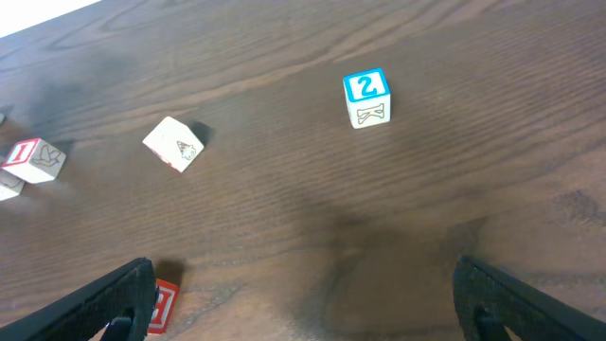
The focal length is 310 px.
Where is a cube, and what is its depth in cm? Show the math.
Pixel: (366, 89)
Edges: (362, 72), (374, 124)
Apparent size = sqrt((374 - 362)^2 + (124 - 72)^2) = 53 px
Actual size: about 4.0 cm
Depth = focal length * actual size / apparent size = 310 * 4.0 / 53 = 23.4 cm
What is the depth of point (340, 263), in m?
0.190
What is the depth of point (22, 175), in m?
0.287
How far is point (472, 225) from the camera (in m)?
0.184
